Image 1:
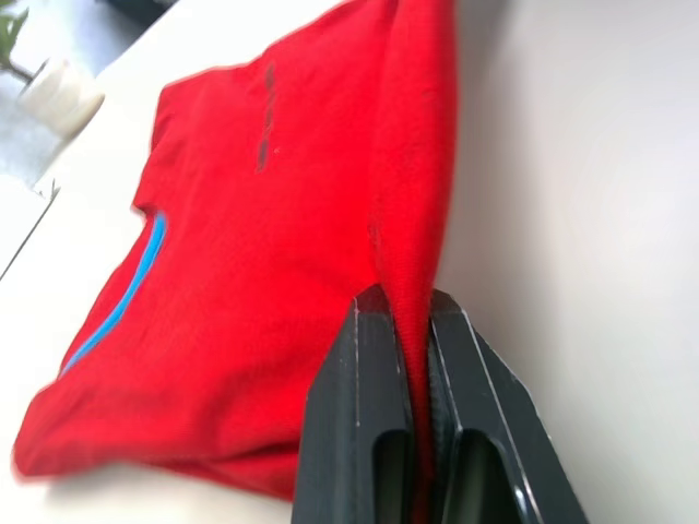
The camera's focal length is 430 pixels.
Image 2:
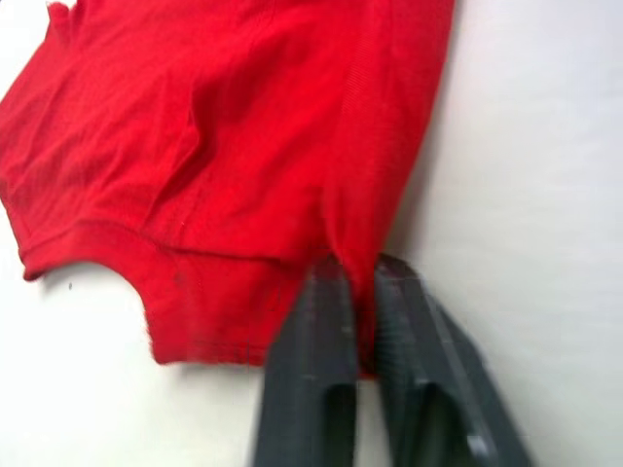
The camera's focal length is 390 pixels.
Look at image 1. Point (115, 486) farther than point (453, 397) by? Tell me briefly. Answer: Estimated 4.6 in.
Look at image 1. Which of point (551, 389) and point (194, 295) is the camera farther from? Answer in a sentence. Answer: Point (194, 295) is the more distant one.
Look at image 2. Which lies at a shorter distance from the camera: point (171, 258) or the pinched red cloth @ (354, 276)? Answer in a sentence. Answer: The pinched red cloth @ (354, 276) is nearer.
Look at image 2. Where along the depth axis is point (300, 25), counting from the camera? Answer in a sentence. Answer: The camera is 5.0 in from point (300, 25).
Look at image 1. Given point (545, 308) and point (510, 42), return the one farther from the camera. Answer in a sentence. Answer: That would be point (510, 42).
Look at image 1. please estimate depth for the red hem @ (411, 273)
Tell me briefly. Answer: 3.0 in, roughly.
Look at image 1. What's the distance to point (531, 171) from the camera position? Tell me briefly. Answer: Approximately 5.0 in.
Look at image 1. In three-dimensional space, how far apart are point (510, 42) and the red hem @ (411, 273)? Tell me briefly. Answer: Just about 5.4 in.
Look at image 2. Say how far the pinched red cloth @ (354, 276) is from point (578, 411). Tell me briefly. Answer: Around 1.9 in.
